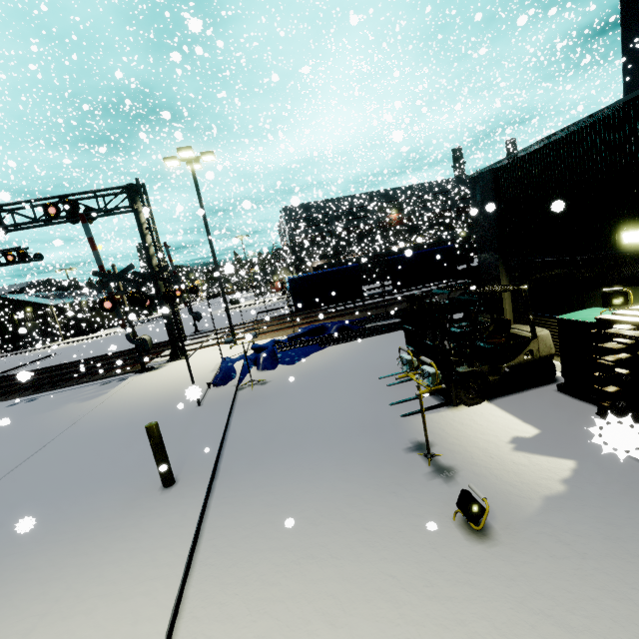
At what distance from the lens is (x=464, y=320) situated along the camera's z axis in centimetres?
889

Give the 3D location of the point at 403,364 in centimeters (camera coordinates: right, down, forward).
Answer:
(144, 77, 545)

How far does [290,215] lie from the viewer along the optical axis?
57.2m

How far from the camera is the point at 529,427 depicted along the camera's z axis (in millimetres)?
5480

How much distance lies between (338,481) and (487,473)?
2198 millimetres

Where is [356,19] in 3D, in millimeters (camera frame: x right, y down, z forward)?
(682, -5462, 5816)

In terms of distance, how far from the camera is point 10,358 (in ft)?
126

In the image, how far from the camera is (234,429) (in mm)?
7633

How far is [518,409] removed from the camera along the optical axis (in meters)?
6.09

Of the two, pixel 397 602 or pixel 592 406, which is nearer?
pixel 397 602

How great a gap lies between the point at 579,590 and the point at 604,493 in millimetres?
1502

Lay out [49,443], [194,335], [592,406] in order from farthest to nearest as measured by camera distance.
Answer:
[194,335] → [49,443] → [592,406]

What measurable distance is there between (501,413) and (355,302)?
18285 millimetres

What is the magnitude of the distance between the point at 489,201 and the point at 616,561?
818cm

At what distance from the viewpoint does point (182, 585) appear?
371cm

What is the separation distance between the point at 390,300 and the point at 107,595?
2031 cm

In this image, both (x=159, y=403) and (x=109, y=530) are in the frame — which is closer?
(x=109, y=530)

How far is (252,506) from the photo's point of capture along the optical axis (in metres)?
4.90

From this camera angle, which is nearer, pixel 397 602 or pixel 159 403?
pixel 397 602

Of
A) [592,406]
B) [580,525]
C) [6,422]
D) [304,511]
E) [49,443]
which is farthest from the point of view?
[49,443]

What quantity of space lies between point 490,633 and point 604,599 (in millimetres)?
1082

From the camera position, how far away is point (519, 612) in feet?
9.43

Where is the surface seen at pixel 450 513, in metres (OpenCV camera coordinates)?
(1.67, 2.47, 4.06)
